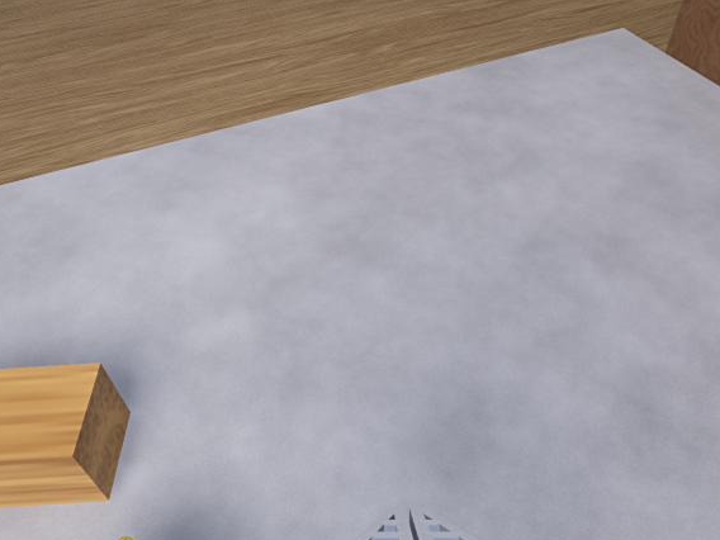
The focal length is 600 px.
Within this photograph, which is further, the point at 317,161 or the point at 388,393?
the point at 317,161

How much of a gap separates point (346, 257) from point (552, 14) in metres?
1.991

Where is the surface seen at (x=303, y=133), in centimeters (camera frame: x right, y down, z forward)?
(-3.9, -9.3, 41.4)

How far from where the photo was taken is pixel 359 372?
28.1cm

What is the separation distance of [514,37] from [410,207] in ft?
5.787

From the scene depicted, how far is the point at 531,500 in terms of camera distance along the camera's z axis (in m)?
0.237

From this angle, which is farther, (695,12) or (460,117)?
(695,12)

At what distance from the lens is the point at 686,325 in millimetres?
292

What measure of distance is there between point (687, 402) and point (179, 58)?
1.911m

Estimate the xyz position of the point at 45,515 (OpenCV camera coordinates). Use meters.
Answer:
(-0.124, 0.097, 0.241)

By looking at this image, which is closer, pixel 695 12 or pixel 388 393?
pixel 388 393

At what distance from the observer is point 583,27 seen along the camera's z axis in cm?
193.9

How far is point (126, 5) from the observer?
2.174 m

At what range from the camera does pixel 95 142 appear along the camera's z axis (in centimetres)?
159.0

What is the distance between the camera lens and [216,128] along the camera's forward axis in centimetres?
161.5

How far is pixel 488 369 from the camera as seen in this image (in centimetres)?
27.9

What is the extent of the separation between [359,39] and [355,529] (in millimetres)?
1896
